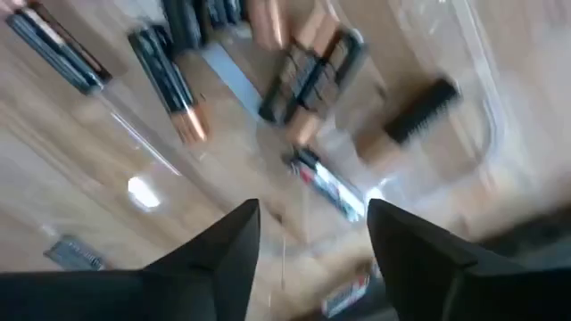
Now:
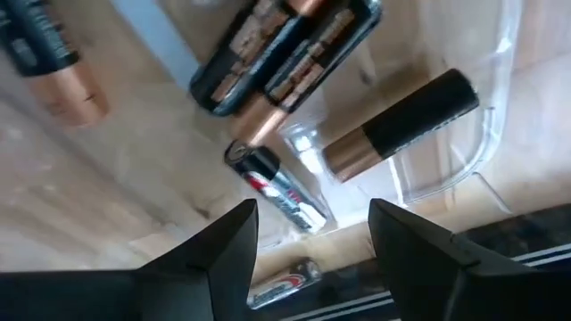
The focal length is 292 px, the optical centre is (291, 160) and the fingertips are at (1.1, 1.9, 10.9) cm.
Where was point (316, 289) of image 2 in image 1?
[382, 290]
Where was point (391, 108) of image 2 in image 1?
[403, 110]
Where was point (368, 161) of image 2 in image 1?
[388, 150]
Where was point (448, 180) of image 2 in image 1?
[478, 163]
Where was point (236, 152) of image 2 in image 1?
[289, 154]
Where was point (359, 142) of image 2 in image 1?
[380, 137]
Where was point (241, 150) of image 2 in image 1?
[292, 151]
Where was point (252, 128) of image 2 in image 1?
[299, 131]
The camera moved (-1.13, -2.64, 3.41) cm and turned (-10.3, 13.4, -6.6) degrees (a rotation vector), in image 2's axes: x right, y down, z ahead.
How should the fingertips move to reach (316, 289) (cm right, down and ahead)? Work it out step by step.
In image 1: (382, 290)
Lens distortion: small
Corrected for the turn = (382, 290) rotated by (10.3, -13.4, 6.6) degrees = (297, 232)
Shift in y = 232 − 289 = -57 px
Pixels from centre = 232 − 160 = 72 px
Depth = (focal length × move down − pixels from centre × move ahead) / shift = (292 × (-2.64) − 72 × 3.41) / (-57) = (-770.88 − 245.52) / (-57) = -1016.4 / (-57) = 17.8 cm
Right of the camera = (x − centre x) × depth / focal length = (316 − 291) × 17.8 / 292 = 1.5 cm
Down from the camera = (y − centre y) × depth / focal length = (289 − 160) × 17.8 / 292 = 7.9 cm
Offset = (right, down, depth) − fingertips = (1.5, 7.9, 17.8) − (1.1, 1.9, 10.9) = (0.4, 6.0, 6.9) cm
Between the fingers? no
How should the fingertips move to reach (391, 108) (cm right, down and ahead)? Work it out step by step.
In image 1: (403, 110)
Lens distortion: small
Corrected for the turn = (403, 110) rotated by (10.3, -13.4, 6.6) degrees = (341, 68)
Shift in x = 341 − 391 = -50 px
Pixels from centre = 341 − 291 = 50 px
Depth = (focal length × move right − pixels from centre × move ahead) / shift = (292 × (-1.13) − 50 × 3.41) / (-50) = (-329.96 − 170.5) / (-50) = -500.46 / (-50) = 10.0 cm
Right of the camera = (x − centre x) × depth / focal length = (391 − 291) × 10.0 / 292 = 3.4 cm
Down from the camera = (y − centre y) × depth / focal length = (108 − 160) × 10.0 / 292 = -1.8 cm
Offset = (right, down, depth) − fingertips = (3.4, -1.8, 10.0) − (1.1, 1.9, 10.9) = (2.3, -3.7, -0.9) cm
Between the fingers? no
